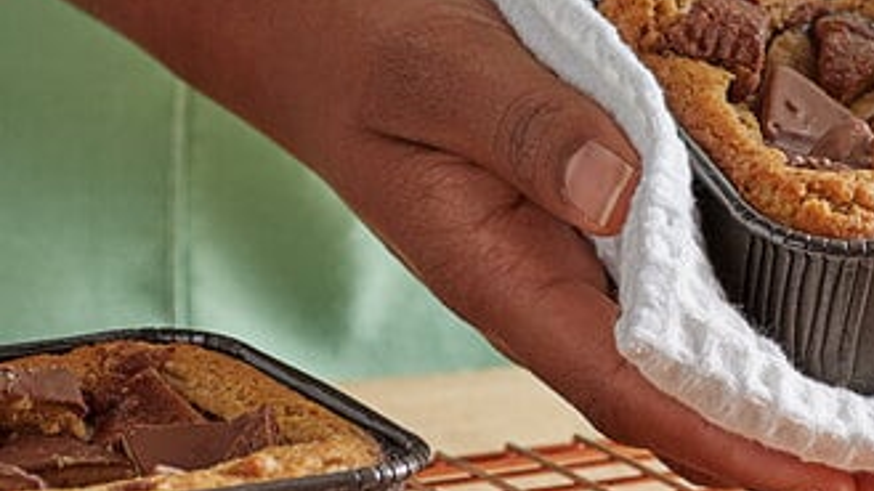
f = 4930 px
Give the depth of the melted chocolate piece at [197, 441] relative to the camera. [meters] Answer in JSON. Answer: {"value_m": 0.977}
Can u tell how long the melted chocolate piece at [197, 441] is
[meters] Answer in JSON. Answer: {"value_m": 0.030}
